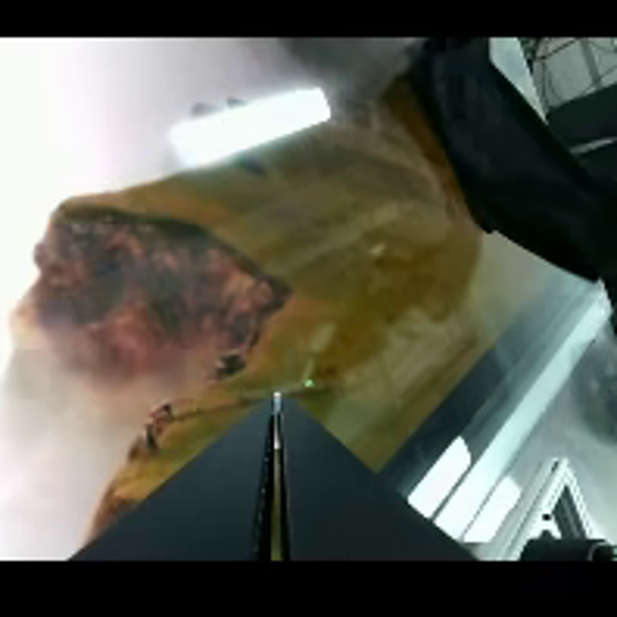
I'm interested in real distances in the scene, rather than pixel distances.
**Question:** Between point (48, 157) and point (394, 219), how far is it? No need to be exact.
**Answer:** 39 cm

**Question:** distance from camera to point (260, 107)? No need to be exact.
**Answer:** 63 cm

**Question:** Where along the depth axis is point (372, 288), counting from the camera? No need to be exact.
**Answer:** 71 cm

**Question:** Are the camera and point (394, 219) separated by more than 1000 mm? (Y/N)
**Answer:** N

